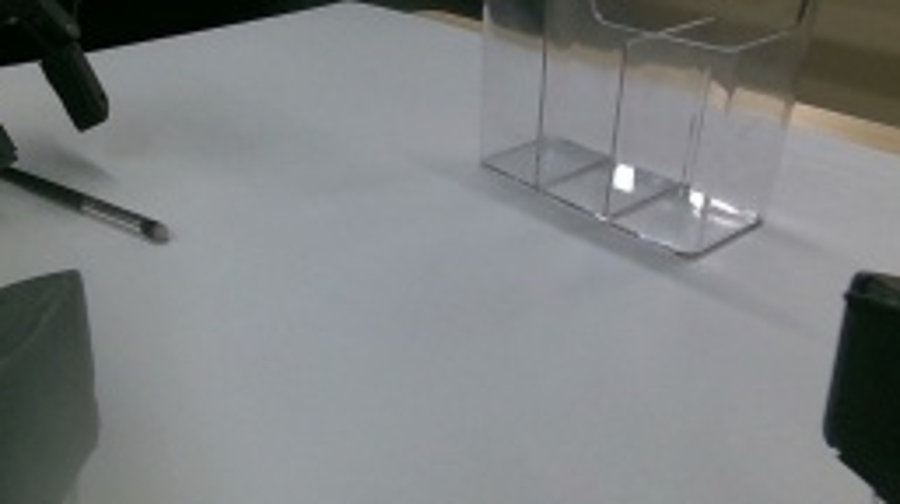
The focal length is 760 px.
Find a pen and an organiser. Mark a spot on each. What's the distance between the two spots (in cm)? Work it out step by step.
Pen: pixel (96, 208), depth ≈ 34.0 cm
Organiser: pixel (642, 47), depth ≈ 28.2 cm
Offset across the image ≈ 23.2 cm
Depth offset = 34.0 − 28.2 = 5.8 cm
Straight-line distance = √(offset across the image² + depth offset²) = √(23.2² + 5.8²) = 23.9 cm
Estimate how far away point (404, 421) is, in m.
0.225
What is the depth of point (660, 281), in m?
0.287
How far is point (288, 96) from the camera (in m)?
0.483
